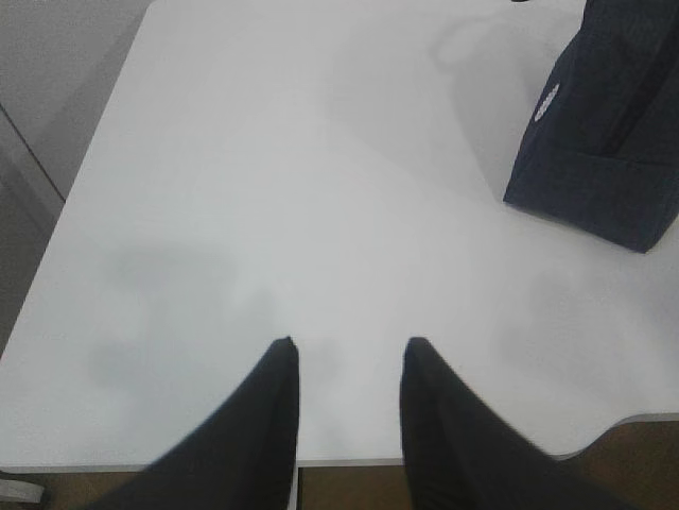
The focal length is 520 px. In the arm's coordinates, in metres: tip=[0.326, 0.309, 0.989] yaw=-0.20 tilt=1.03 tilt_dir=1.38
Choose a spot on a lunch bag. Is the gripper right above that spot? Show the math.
Lunch bag: at (605, 128)
Going straight down, the gripper lands: below the picture
Error right in the picture: about 0.134 m
Error up in the picture: about 0.170 m
Picture right, in the arm's axes = (cos(yaw), sin(yaw)) = (cos(-0.20), sin(-0.20)) = (0.980, -0.199)
Picture up, in the arm's axes = (-sin(yaw), cos(yaw)) = (0.199, 0.980)
Move = error right * picture right + error up * picture up = 0.134 * (0.980, -0.199) + 0.170 * (0.199, 0.980) = (0.165, 0.140) m
Goal = tip + move = (0.326, 0.309) + (0.165, 0.140) = (0.491, 0.449) m
Length of the move = sqrt(0.165^2 + 0.140^2) = 0.216 m
Lined up (within 0.02 m)? 0.216 >= 0.02, so no
